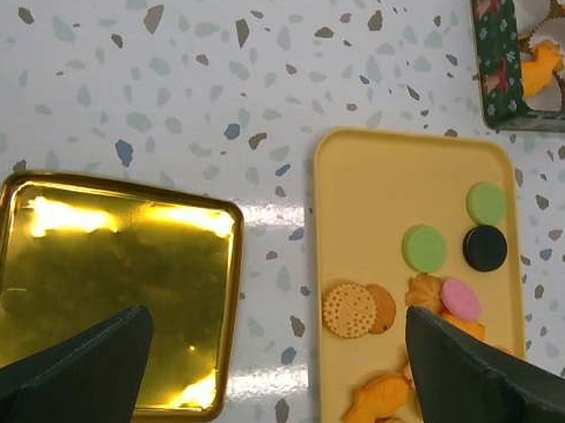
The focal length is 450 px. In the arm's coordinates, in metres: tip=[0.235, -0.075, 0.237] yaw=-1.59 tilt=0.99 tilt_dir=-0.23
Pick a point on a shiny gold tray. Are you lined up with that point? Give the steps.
Shiny gold tray: pixel (83, 247)
Where the gripper would land if lowered straight down: (202, 300)
Gap right in the picture ≈ -0.088 m
Gap up in the picture ≈ 0.038 m
Picture right, in the arm's axes = (cos(yaw), sin(yaw)) = (cos(-1.59), sin(-1.59)) = (-0.019, -1.000)
Picture up, in the arm's axes = (-sin(yaw), cos(yaw)) = (1.000, -0.019)
Move = gap right × picture right + gap up × picture up = -0.088 × (-0.019, -1.000) + 0.038 × (1.000, -0.019) = (0.040, 0.087) m
Goal = tip + move = (0.235, -0.075) + (0.040, 0.087) = (0.275, 0.012) m
Distance to move = √(0.040² + 0.087²) = 0.096 m
Lined up (within 0.02 m)? 0.096 ≥ 0.02, so no
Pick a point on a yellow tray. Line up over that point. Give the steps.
Yellow tray: pixel (382, 183)
Where the gripper would land if lowered straight down: (202, 300)
Gap right in the picture ≈ 0.163 m
Gap up in the picture ≈ 0.108 m
Picture right, in the arm's axes = (cos(yaw), sin(yaw)) = (cos(-1.59), sin(-1.59)) = (-0.019, -1.000)
Picture up, in the arm's axes = (-sin(yaw), cos(yaw)) = (1.000, -0.019)
Move = gap right × picture right + gap up × picture up = 0.163 × (-0.019, -1.000) + 0.108 × (1.000, -0.019) = (0.105, -0.165) m
Goal = tip + move = (0.235, -0.075) + (0.105, -0.165) = (0.340, -0.240) m
Distance to move = √(0.105² + (-0.165)²) = 0.196 m
Lined up before the move (within 0.02 m)? 0.196 ≥ 0.02, so no
